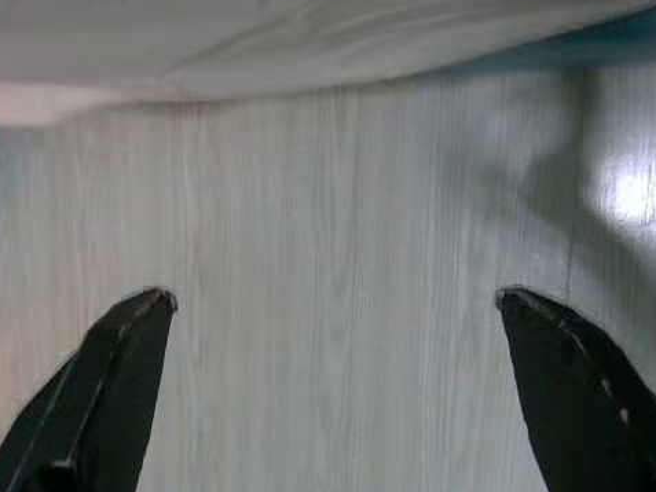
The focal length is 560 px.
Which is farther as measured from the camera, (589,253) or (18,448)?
(589,253)

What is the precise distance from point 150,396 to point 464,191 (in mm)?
431

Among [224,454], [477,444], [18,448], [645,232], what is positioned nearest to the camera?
[18,448]

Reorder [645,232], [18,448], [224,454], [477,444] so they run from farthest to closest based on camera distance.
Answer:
[224,454]
[477,444]
[645,232]
[18,448]

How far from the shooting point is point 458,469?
0.538 metres

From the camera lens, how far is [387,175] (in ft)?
1.713

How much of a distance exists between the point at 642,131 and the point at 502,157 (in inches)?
4.05

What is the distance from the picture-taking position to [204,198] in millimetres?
622

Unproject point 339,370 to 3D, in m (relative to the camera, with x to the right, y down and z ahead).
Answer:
(0.011, 0.126, 0.579)

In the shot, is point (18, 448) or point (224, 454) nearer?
point (18, 448)

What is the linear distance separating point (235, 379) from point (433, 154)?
13.30 inches

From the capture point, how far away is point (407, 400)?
55.1cm

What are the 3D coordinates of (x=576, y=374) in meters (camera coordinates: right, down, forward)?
(0.037, 0.019, 0.086)

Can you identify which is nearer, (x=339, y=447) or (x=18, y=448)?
(x=18, y=448)

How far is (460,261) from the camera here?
50.5 cm

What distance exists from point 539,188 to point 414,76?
144 millimetres

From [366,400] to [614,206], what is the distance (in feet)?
0.945

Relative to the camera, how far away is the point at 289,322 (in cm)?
59.6

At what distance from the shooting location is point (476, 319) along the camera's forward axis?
50.7 centimetres

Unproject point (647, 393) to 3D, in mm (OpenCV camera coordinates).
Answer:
(42, 20, 78)

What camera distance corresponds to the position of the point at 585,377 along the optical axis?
0.274ft

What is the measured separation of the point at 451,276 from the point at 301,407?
0.729ft

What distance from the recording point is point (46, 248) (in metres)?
0.782
